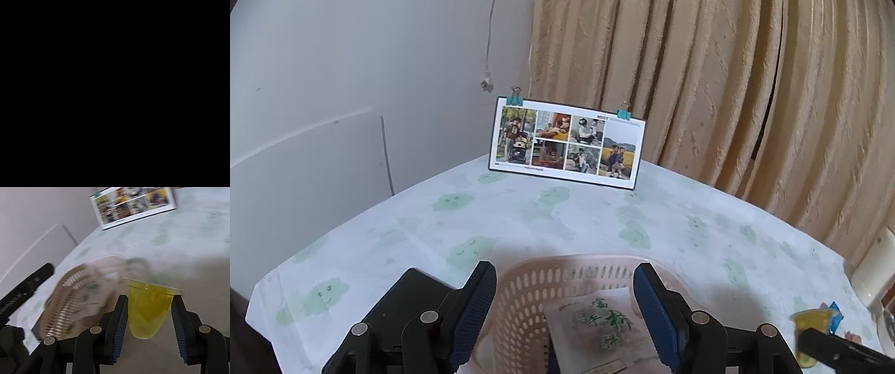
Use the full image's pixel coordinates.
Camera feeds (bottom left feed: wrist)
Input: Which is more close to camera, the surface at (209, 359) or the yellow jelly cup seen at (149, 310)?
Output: The surface at (209, 359) is closer to the camera.
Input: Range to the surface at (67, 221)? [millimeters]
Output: It's roughly 964 millimeters from the lens.
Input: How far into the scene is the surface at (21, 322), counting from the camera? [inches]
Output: Somewhere near 17.8 inches.
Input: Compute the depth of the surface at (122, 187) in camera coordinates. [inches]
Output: I'd estimate 18.2 inches.
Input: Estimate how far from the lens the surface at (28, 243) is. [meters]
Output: About 0.871 meters.
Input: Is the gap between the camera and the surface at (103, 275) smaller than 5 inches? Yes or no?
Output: No
